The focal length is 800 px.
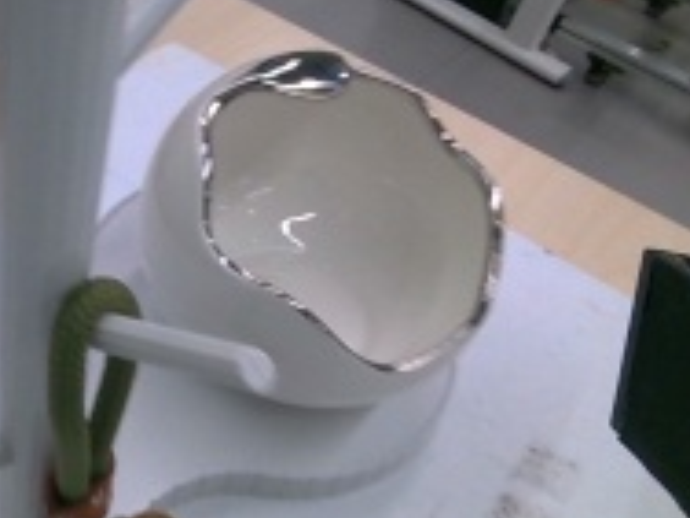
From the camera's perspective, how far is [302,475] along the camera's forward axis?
294 mm

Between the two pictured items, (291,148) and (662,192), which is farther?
(662,192)

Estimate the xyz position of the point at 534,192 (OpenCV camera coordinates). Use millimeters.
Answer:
(111, -41, 520)

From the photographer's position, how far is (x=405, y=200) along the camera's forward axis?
1.096 ft

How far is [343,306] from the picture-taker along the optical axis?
31.8 centimetres

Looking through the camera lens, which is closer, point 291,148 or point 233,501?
point 233,501

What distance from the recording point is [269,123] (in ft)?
0.990

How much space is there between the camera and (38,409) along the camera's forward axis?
17.6cm

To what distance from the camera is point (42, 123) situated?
12.0 centimetres

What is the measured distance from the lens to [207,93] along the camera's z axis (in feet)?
0.902

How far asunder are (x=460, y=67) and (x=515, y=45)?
163 mm

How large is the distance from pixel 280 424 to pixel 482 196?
0.117 m

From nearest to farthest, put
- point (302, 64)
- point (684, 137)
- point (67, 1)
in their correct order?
point (67, 1), point (302, 64), point (684, 137)

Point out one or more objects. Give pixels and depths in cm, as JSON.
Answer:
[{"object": "white peg stand", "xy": [53, 78], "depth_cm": 11.5}]

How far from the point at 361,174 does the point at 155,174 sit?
3.78 inches

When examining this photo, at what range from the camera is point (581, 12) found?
2.324m

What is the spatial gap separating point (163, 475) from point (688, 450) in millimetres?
215

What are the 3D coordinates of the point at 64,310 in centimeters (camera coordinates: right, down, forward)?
(-5.6, 1.0, 15.2)
